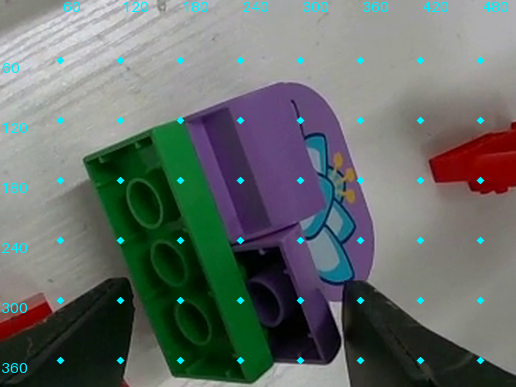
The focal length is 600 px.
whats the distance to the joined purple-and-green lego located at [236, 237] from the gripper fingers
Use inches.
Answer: 0.7 in.
